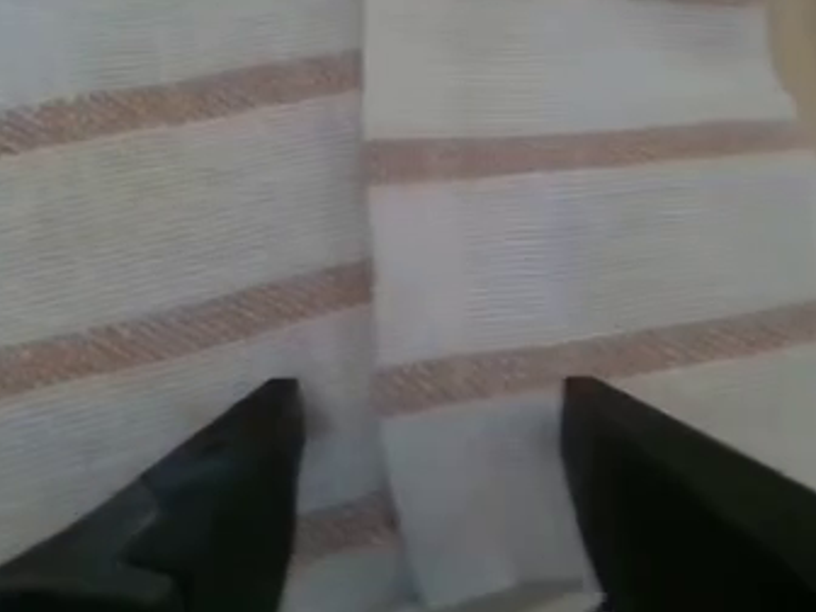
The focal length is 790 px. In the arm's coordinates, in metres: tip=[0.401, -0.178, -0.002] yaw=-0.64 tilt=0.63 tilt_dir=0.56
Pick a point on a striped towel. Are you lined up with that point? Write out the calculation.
Striped towel: at (35, 112)
Where the gripper would land if lowered vertically: (417, 428)
Error right in the picture: about -0.053 m
Error up in the picture: about 0.041 m
Picture right, in the arm's axes = (cos(yaw), sin(yaw)) = (cos(-0.64), sin(-0.64)) = (0.802, -0.597)
Picture up, in the arm's axes = (-sin(yaw), cos(yaw)) = (0.597, 0.802)
Move = error right * picture right + error up * picture up = -0.053 * (0.802, -0.597) + 0.041 * (0.597, 0.802) = (-0.018, 0.065) m
Target = tip + move = (0.401, -0.178) + (-0.018, 0.065) = (0.383, -0.113) m
Length of the move = sqrt((-0.018)^2 + 0.065^2) = 0.067 m
Lined up (within 0.02 m)? 0.067 >= 0.02, so no
